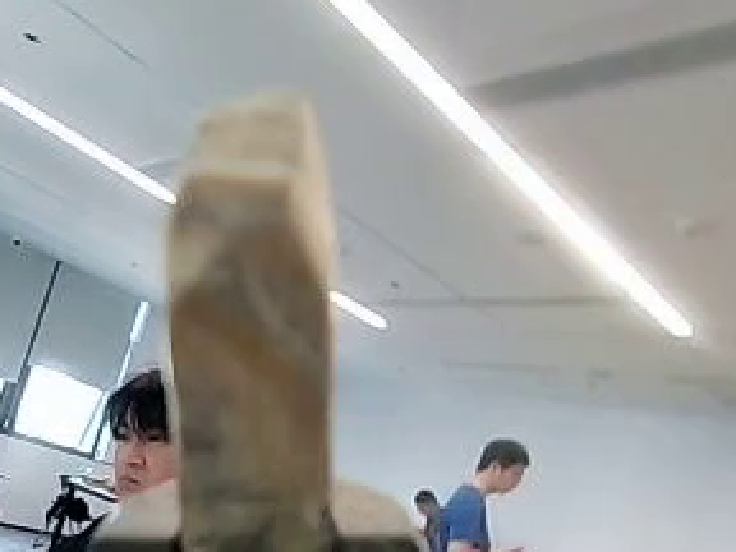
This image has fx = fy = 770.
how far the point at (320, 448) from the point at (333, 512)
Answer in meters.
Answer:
0.011 m
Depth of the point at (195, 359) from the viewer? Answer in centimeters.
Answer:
6.4 cm
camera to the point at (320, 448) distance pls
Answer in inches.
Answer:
2.6 in
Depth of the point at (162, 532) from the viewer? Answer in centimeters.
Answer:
6.8 cm
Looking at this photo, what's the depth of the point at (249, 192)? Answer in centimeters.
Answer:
6.4 cm
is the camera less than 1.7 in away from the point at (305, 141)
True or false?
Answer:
false
